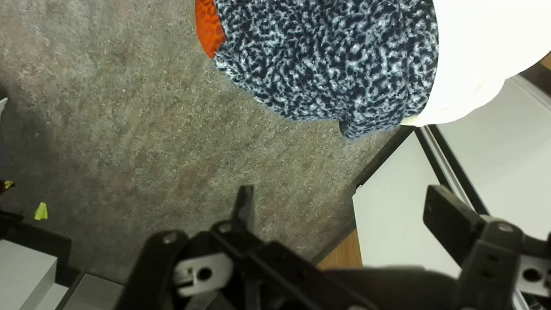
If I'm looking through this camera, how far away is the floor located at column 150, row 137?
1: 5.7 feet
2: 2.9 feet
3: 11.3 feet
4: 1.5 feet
1
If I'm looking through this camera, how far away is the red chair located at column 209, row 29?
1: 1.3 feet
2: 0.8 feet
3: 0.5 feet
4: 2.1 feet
1
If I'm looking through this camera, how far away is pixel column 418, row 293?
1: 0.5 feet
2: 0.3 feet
2
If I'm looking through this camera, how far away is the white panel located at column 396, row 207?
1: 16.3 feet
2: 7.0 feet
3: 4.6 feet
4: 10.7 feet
3
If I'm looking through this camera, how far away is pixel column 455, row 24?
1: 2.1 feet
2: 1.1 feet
2
